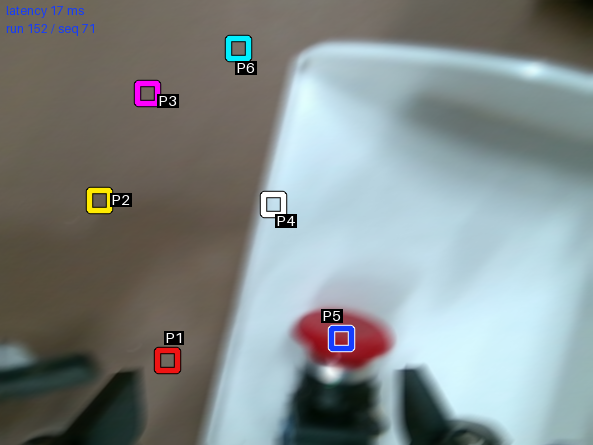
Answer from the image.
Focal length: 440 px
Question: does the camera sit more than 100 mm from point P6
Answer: yes

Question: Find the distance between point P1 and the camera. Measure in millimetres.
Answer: roughly 352 mm

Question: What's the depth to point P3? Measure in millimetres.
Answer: roughly 324 mm

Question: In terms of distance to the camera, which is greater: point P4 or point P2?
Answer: point P2

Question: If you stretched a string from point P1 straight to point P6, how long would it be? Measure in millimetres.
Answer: roughly 248 mm

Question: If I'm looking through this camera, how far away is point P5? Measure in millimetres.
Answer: roughly 168 mm

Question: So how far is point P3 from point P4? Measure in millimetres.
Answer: roughly 189 mm

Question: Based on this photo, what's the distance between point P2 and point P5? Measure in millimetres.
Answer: roughly 241 mm

